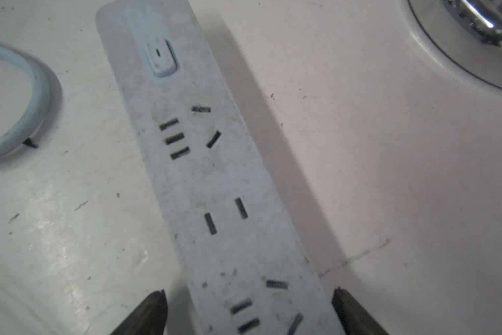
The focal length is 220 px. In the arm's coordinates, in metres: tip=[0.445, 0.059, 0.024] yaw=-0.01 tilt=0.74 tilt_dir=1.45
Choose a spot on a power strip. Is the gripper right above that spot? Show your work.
Power strip: at (271, 326)
Going straight down, the gripper lands at: (247, 302)
Gap right in the picture ≈ 0.005 m
Gap up in the picture ≈ -0.001 m
Picture right, in the arm's axes = (cos(yaw), sin(yaw)) = (cos(-0.01), sin(-0.01)) = (1.000, -0.010)
Picture up, in the arm's axes = (-sin(yaw), cos(yaw)) = (0.010, 1.000)
Move = gap right × picture right + gap up × picture up = 0.005 × (1.000, -0.010) + (-0.001) × (0.010, 1.000) = (0.005, -0.001) m
New position = tip + move = (0.445, 0.059) + (0.005, -0.001) = (0.450, 0.058) m
Length of the move = √(0.005² + (-0.001)²) = 0.005 m
Lined up (within 0.02 m)? 0.005 < 0.02, so yes
